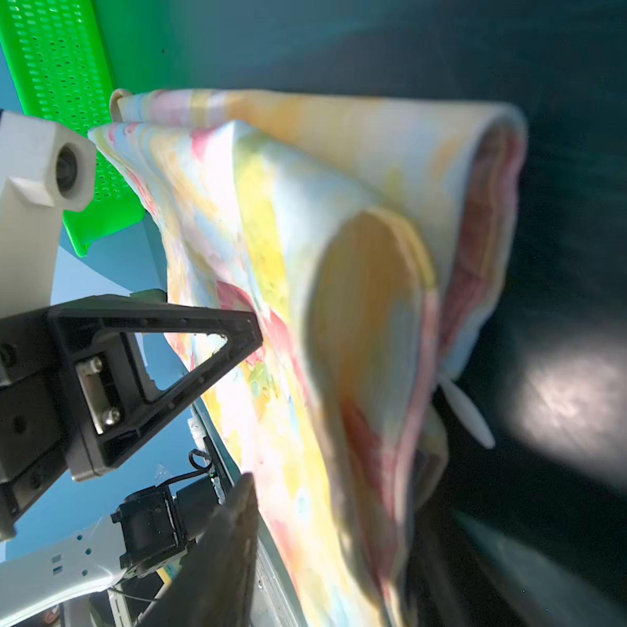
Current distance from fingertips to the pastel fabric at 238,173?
My estimate: 79 millimetres.
